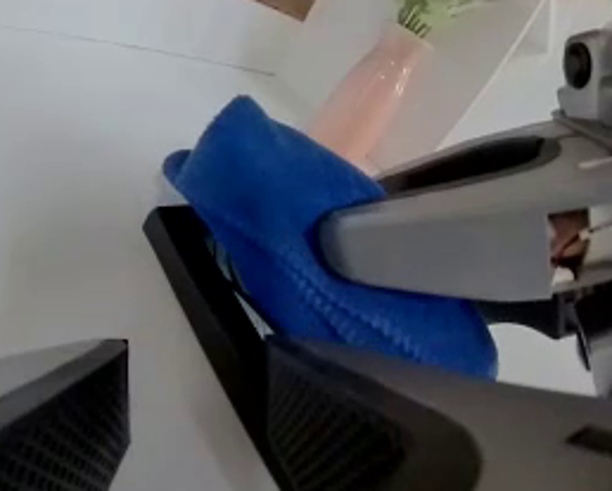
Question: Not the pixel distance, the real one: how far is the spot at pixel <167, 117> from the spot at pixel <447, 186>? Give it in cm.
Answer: 18.4 cm

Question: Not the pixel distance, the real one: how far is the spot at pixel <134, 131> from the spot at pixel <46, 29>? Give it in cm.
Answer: 14.2 cm

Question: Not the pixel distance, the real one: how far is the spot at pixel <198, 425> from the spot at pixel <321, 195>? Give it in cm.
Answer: 8.7 cm

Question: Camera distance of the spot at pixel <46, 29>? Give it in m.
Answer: 0.196 m

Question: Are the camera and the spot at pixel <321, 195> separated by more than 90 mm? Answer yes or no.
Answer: yes

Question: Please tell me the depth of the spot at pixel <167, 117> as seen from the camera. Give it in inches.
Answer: 8.6 in

